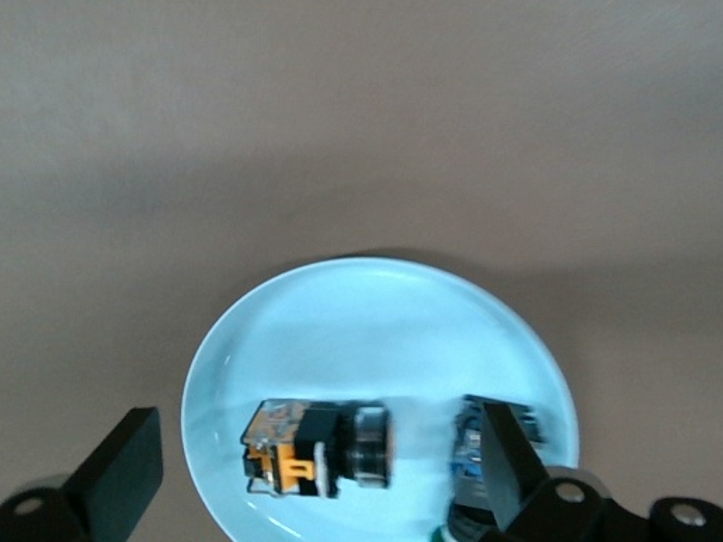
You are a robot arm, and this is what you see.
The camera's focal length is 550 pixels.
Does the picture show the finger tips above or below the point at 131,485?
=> The finger tips appear above the point at 131,485 in the picture.
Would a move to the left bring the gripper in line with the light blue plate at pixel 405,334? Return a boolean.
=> False
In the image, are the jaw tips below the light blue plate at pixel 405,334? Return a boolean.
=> True.
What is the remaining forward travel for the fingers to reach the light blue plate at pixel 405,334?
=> 9.3 cm or so.
